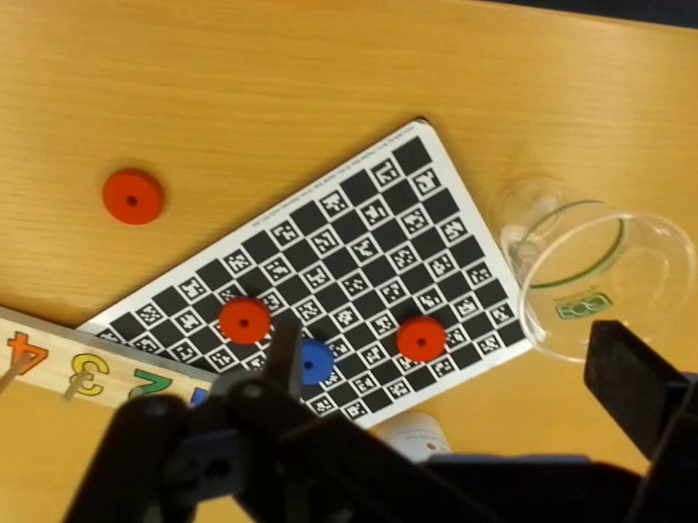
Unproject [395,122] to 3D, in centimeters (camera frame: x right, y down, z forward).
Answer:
(3.0, -8.9, 34.1)

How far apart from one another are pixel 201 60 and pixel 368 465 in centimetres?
28.9

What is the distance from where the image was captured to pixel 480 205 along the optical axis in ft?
1.225

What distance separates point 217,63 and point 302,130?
0.208ft

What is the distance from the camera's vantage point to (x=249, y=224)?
1.183 ft

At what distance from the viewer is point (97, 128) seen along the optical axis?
1.081 feet

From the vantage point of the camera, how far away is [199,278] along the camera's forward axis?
14.84 inches

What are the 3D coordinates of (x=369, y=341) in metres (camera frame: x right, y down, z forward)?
(0.016, 0.060, 0.404)

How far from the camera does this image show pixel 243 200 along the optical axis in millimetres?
359

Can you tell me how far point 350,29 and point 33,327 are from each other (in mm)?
295

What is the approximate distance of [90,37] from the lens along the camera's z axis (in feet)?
0.999

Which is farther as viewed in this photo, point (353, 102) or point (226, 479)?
point (353, 102)

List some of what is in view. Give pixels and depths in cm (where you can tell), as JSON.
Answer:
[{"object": "green-banded transparent cup", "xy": [588, 302]}, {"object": "orange disc", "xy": [134, 192], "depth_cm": 34.1}, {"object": "black-and-white checkerboard", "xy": [345, 253], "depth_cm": 37.3}, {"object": "blue disc", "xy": [319, 357], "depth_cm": 39.9}]

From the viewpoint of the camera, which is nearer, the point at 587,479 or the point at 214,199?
the point at 587,479

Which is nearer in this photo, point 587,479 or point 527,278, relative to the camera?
point 587,479

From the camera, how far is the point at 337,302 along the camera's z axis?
0.389m

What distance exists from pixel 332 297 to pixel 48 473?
1.024ft

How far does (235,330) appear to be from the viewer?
15.14 inches
